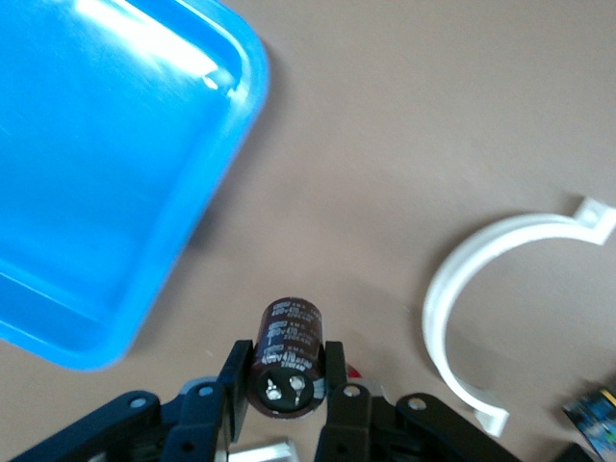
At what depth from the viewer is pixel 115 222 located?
26.8 centimetres

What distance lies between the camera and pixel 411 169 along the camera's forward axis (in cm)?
26.4

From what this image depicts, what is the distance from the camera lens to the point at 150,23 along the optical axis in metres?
0.233

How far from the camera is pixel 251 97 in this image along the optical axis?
8.62 inches

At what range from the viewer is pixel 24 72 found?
23.9 centimetres

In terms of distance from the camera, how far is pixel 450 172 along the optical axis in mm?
266

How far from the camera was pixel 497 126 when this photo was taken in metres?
0.258

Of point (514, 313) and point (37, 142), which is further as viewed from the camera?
point (514, 313)

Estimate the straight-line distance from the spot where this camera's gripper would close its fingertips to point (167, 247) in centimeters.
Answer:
13.0

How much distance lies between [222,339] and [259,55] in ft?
0.682

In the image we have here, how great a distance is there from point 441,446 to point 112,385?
11.76 inches

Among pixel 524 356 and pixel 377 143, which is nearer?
pixel 377 143

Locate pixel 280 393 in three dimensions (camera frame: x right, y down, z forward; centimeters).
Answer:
(-1.1, 5.7, 13.5)

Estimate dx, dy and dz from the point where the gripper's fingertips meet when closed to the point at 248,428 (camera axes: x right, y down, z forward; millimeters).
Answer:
(-44, 106, 158)

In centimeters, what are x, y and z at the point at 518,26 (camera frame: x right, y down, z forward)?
(13.5, -13.6, 24.1)

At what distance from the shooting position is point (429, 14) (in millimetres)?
237

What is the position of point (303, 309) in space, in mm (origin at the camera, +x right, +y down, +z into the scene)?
(-3, 32, 159)

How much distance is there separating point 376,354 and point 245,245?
5.47 inches

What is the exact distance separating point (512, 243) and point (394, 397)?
161 millimetres

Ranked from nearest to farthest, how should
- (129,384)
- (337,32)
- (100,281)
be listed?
(337,32)
(100,281)
(129,384)

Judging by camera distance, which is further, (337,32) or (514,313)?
(514,313)

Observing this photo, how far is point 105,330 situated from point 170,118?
16.3 cm

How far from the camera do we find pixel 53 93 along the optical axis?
24.3 cm

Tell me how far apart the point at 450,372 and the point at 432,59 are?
0.745ft

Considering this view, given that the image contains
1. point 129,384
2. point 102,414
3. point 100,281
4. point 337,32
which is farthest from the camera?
point 129,384

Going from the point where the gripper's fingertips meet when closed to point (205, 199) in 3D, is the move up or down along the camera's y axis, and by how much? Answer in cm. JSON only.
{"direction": "up", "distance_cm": 8.5}

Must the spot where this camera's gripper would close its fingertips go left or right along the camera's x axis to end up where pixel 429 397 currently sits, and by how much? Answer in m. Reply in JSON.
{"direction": "right", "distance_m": 0.046}
